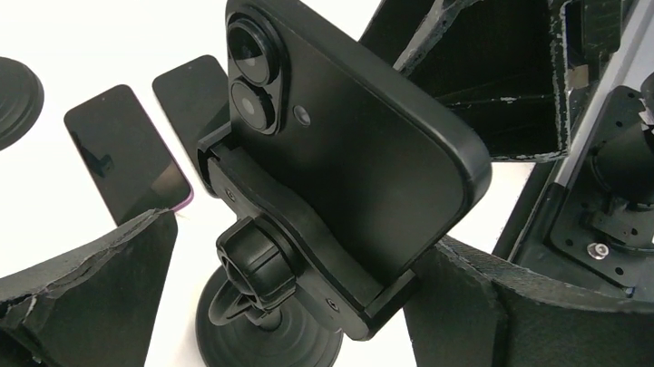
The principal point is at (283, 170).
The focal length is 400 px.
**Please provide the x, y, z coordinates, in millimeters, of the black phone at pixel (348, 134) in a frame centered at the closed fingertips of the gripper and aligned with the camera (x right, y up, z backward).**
(15, 26, 70)

